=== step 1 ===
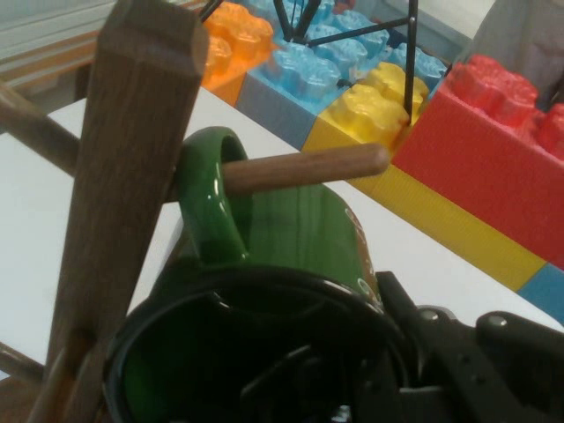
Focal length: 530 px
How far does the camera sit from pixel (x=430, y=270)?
About 0.590 meters

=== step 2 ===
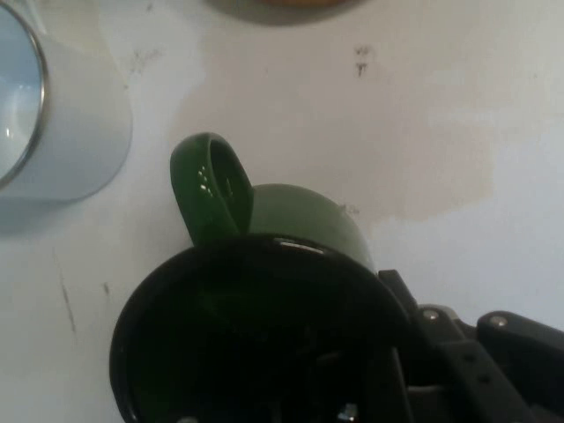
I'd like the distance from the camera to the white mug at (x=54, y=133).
About 0.216 meters

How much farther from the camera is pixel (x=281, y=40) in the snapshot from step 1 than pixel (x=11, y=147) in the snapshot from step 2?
0.709 meters

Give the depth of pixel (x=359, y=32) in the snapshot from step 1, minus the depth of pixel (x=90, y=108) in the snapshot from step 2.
0.773 meters

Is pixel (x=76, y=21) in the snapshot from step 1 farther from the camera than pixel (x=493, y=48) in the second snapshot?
Yes

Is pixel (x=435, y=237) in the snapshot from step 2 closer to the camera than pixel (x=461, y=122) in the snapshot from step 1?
Yes

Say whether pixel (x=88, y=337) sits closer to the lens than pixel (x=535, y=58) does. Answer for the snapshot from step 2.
No

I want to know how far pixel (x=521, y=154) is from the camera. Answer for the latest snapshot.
About 0.249 meters

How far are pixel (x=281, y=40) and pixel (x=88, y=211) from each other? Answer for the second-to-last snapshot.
About 0.920 meters

